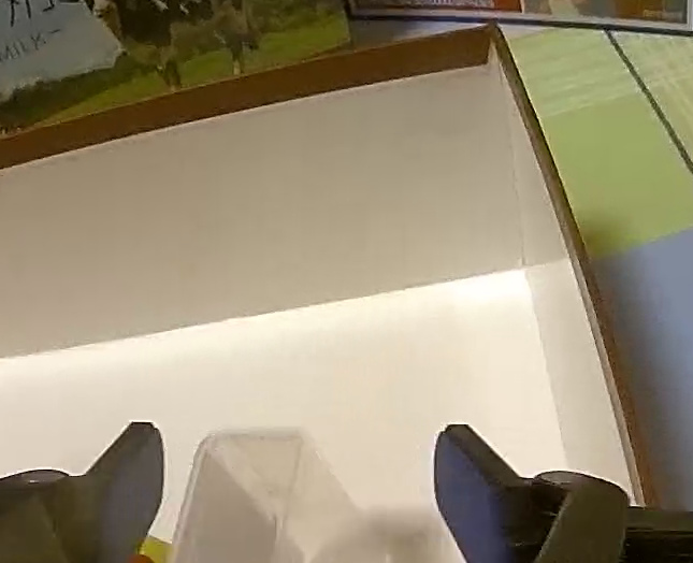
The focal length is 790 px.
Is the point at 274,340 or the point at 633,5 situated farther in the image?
the point at 633,5

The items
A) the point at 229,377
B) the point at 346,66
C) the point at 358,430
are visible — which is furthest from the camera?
the point at 229,377

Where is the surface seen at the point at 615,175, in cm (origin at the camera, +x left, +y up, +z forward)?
(-12.5, 4.8, 35.7)

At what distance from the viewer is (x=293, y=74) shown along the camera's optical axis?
26.1 cm

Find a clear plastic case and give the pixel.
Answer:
(270,528)

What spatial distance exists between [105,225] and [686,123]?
0.276 m

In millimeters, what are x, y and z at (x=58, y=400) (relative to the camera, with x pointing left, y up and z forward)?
(128, -54, 342)

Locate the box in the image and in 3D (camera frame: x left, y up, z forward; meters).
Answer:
(130,259), at (0.087, 0.009, 0.318)

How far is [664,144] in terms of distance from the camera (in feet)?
1.192

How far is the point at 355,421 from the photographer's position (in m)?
0.302

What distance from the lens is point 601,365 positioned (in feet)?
0.555

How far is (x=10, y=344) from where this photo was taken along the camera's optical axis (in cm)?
35.8

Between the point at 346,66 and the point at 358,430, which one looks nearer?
the point at 346,66

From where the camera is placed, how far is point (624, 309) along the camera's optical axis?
1.013ft

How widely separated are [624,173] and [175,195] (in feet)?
0.667

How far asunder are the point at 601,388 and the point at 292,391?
165 mm

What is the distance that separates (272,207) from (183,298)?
0.065m

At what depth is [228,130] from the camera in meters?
0.274

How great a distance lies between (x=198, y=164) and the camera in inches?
11.19
